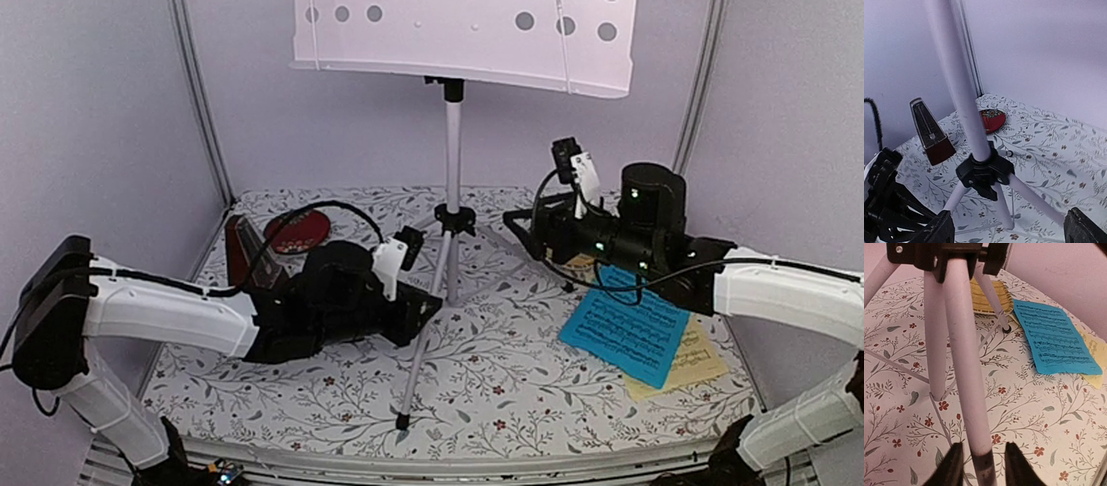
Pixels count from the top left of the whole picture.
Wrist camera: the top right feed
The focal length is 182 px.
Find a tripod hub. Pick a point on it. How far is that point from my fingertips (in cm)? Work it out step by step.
Where the fingertips would meet: pixel (1009, 219), depth ≈ 9.3 cm
Tripod hub: pixel (983, 173), depth ≈ 17.6 cm
Ahead = object depth - fingertip depth = 17.6 - 9.3 = 8.3 cm
Right of the fingertips ≈ -2.5 cm
Down from the fingertips ≈ -0.6 cm
Straight-line distance = √(ahead² + right² + down²) = √(8.3² + (-2.5)² + (-0.6)²) = 8.7 cm
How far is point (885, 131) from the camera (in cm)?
63.2
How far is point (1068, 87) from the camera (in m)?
0.56
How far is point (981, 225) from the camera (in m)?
0.36
